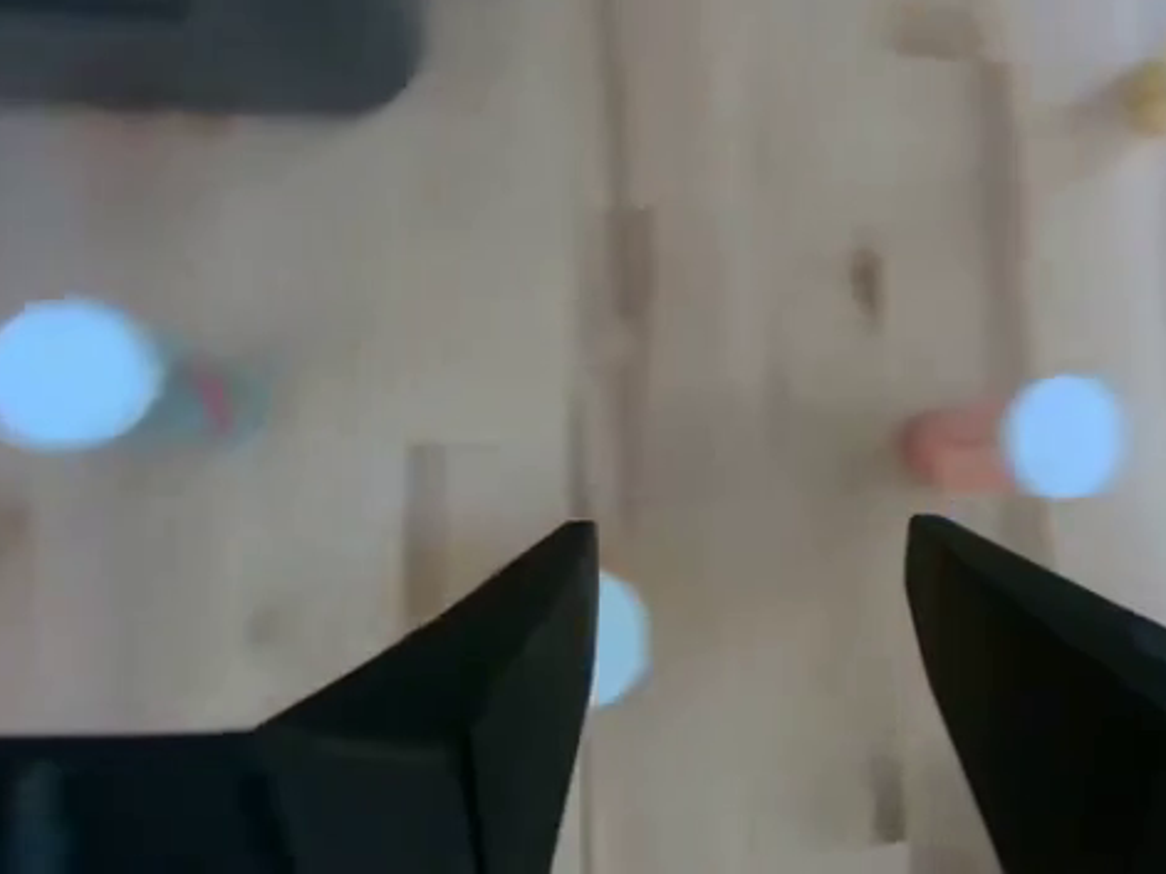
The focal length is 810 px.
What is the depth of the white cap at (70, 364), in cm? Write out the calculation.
True size ≈ 2.7 cm
Opposite edges: (70, 300), (70, 449)
Size in pixels = 449 - 300 = 149 px
Distance = focal length × true size / size in pixels = 810 × 2.7 / 149 = 14.7 cm
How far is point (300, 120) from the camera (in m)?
0.213
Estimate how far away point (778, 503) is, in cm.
22.1
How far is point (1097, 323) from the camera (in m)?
0.238
